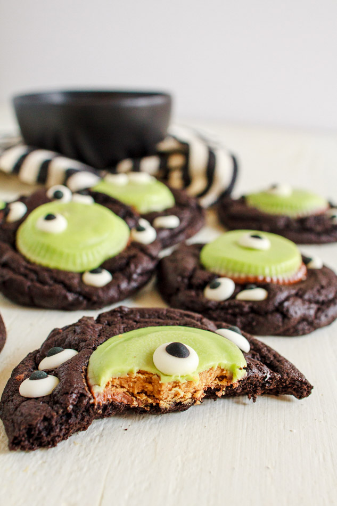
The width of the candy eye seen at 175,359 is 1.4 centimetres.
The range from the camera to the candy eye seen at 175,359 is 22.6 centimetres.
At its longest, the green icing disc seen at 146,345 measures roughly 4.7 centimetres.
Seen from the camera, the peanut butter filling lies at a depth of 22.9 centimetres.
The actual length of the peanut butter filling is close to 4.4 centimetres.
